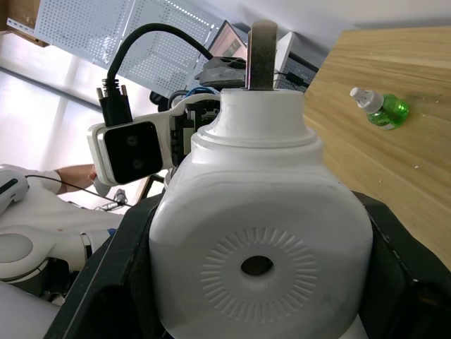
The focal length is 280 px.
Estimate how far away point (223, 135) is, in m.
0.071
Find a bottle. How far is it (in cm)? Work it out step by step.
Pixel: (387, 111)
Endpoints: (350, 92), (405, 120)
Apparent span = √((405 − 350)² + (120 − 92)²) = 62 px
True span ≈ 8.7 cm
Depth = focal length × true span / apparent span = 280 × 8.7 / 62 = 39.3 cm
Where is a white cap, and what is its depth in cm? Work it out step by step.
Pixel: (370, 100)
Endpoints: (354, 98), (383, 105)
Apparent span = √((383 − 354)² + (105 − 98)²) = 30 px
True span ≈ 4.0 cm
Depth = focal length × true span / apparent span = 280 × 4.0 / 30 = 37.3 cm
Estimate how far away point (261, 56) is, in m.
0.074
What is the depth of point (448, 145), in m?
0.324
